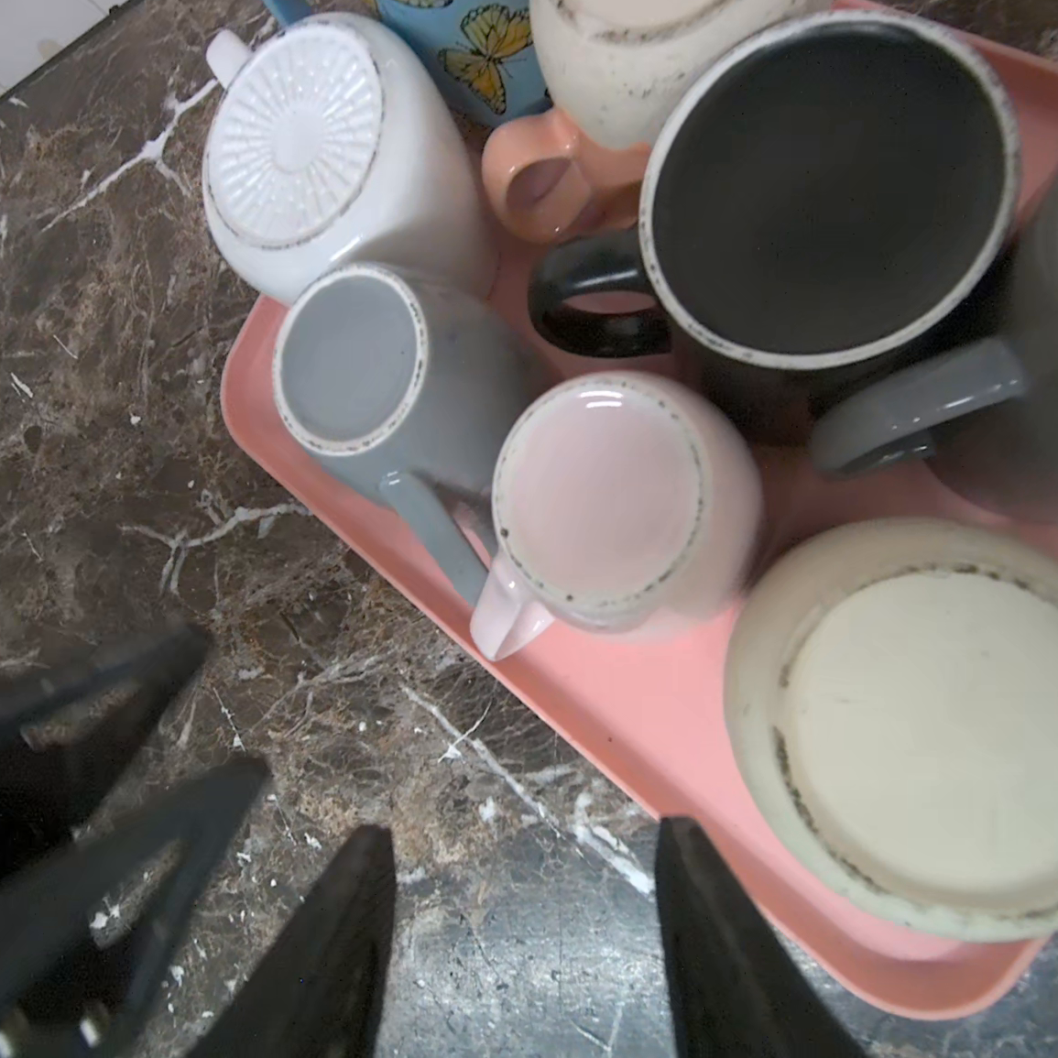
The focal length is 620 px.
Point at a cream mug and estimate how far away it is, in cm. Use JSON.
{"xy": [951, 720], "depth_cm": 12.3}
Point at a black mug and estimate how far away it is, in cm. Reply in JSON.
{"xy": [827, 177], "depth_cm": 14.1}
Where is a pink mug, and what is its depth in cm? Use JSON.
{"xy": [598, 491], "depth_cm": 14.6}
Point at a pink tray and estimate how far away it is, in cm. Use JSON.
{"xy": [598, 720], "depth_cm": 24.3}
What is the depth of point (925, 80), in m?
0.134
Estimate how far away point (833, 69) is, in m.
0.141
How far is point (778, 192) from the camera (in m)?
0.144
